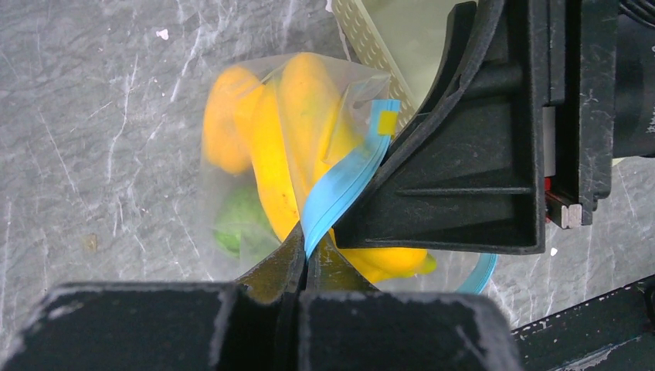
Operator: What's the distance to the point at column 388, row 151 from the camera position?
Robot: 13.9 cm
Operator: What's the distance to the point at column 553, row 153 from the camera position?
Robot: 12.5 cm
Operator: What's the distance to the point at column 643, row 226 from the camera position?
Robot: 41.3 cm
Operator: What's the distance to the point at column 16, row 72 from the camera position?
Robot: 32.5 cm
Operator: What's the distance to the point at column 426, row 288 from the camera position?
Robot: 37.8 cm
